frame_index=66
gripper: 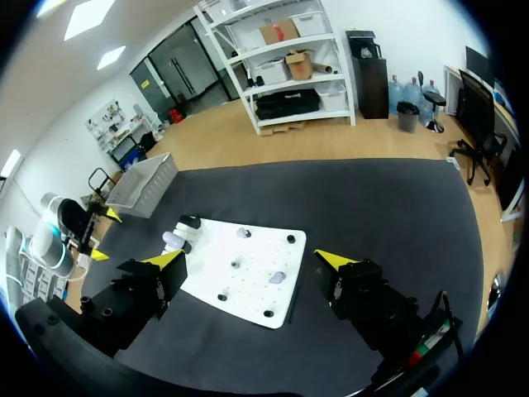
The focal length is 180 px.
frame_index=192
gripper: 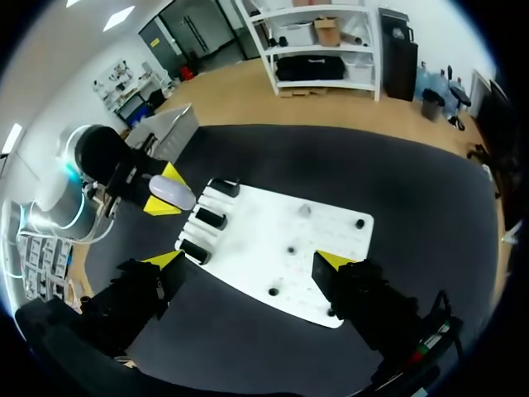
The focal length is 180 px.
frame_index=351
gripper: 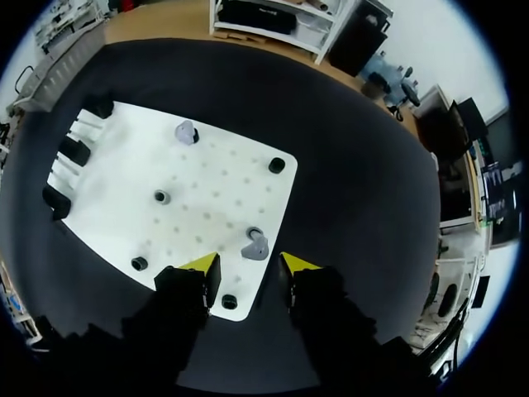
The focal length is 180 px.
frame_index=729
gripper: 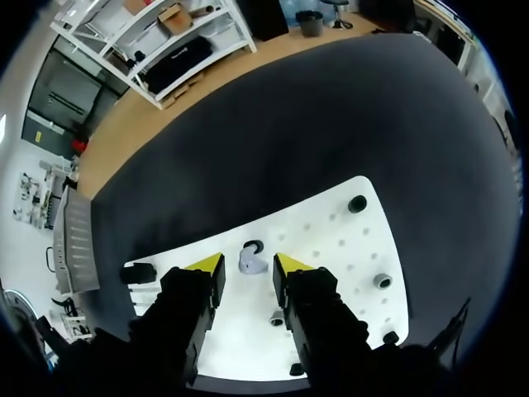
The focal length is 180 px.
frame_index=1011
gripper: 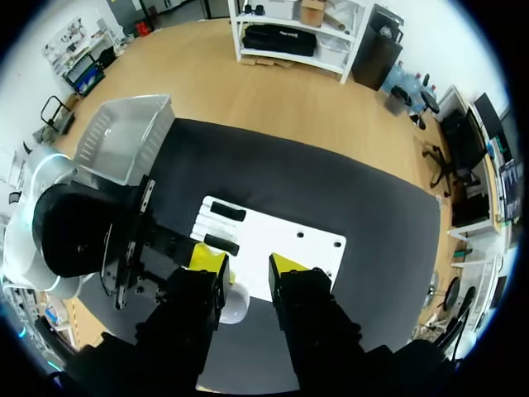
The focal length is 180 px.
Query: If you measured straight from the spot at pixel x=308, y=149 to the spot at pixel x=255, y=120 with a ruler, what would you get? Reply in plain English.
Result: Straight-line distance, the spot at pixel x=308, y=149 to the spot at pixel x=255, y=120: 104.5 centimetres.
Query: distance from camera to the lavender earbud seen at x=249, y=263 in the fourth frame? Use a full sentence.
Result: The camera is separated from the lavender earbud seen at x=249, y=263 in the fourth frame by 10.0 centimetres.
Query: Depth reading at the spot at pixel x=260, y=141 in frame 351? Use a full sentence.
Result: The spot at pixel x=260, y=141 in frame 351 lies at roughly 16.8 centimetres from the camera.
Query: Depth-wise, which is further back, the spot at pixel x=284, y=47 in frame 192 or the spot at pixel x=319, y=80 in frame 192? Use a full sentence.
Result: Of the two, the spot at pixel x=284, y=47 in frame 192 and the spot at pixel x=319, y=80 in frame 192, the farther is the spot at pixel x=319, y=80 in frame 192.
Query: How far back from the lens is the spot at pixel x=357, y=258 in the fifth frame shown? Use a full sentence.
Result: Measured from the camera, the spot at pixel x=357, y=258 in the fifth frame shown is 30.2 centimetres away.
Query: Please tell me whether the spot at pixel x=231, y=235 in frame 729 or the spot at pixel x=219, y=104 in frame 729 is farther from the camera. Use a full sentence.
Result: Between the spot at pixel x=219, y=104 in frame 729 and the spot at pixel x=231, y=235 in frame 729, the one that lies farther from the camera is the spot at pixel x=219, y=104 in frame 729.
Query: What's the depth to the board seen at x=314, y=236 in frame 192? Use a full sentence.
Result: The board seen at x=314, y=236 in frame 192 has a depth from the camera of 22.4 centimetres.
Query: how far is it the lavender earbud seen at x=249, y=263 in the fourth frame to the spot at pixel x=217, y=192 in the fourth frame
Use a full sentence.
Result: The actual distance between the lavender earbud seen at x=249, y=263 in the fourth frame and the spot at pixel x=217, y=192 in the fourth frame is close to 8.2 centimetres.
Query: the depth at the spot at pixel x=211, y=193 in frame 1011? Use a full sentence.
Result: The spot at pixel x=211, y=193 in frame 1011 has a depth from the camera of 35.3 centimetres.
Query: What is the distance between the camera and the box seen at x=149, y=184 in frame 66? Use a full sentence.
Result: Relative to the camera, the box seen at x=149, y=184 in frame 66 sits at a depth of 48.2 centimetres.
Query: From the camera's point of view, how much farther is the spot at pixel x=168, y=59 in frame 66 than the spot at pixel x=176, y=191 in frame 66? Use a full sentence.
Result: The range offset of the spot at pixel x=168, y=59 in frame 66 beyond the spot at pixel x=176, y=191 in frame 66 is 256.9 centimetres.
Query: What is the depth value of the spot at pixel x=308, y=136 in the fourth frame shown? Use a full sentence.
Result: The camera is separated from the spot at pixel x=308, y=136 in the fourth frame shown by 14.5 centimetres.
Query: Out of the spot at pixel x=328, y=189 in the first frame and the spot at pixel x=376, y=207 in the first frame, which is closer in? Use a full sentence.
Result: In the comparison between the spot at pixel x=328, y=189 in the first frame and the spot at pixel x=376, y=207 in the first frame, the closer to the camera is the spot at pixel x=376, y=207 in the first frame.
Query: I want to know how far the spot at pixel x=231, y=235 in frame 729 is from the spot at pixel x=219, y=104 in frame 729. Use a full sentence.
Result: As the crow flies, the spot at pixel x=231, y=235 in frame 729 to the spot at pixel x=219, y=104 in frame 729 is 15.4 centimetres.
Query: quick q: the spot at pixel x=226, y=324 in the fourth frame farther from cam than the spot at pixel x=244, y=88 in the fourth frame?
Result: No
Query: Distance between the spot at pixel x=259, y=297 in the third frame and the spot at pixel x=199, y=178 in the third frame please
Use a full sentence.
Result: The distance of the spot at pixel x=259, y=297 in the third frame from the spot at pixel x=199, y=178 in the third frame is about 11.7 centimetres.
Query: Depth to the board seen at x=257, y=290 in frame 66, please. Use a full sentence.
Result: From the lens, the board seen at x=257, y=290 in frame 66 is about 23.5 centimetres away.
